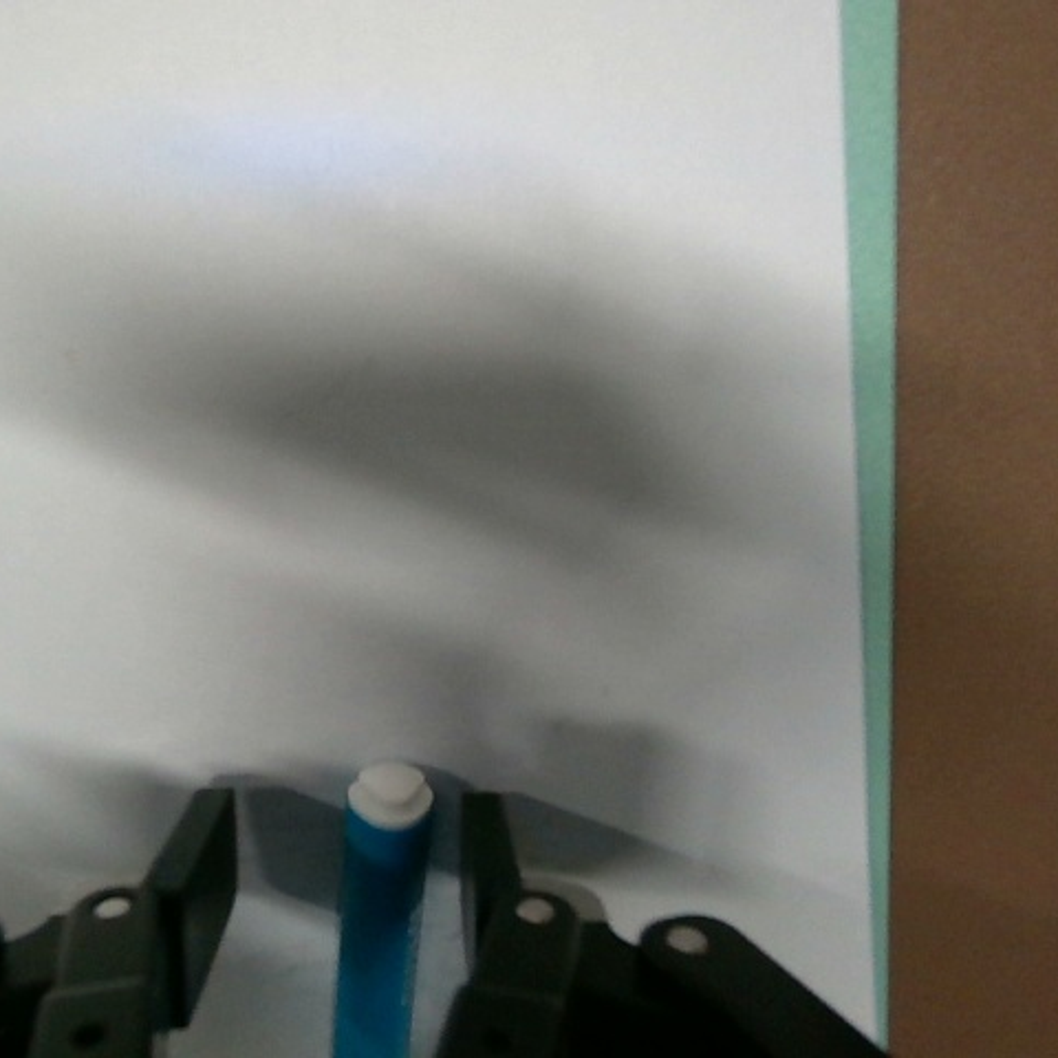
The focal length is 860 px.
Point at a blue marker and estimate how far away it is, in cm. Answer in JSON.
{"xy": [378, 913], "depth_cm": 15.4}
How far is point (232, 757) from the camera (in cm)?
16.1
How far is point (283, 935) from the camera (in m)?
0.171
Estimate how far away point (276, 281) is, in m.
0.136
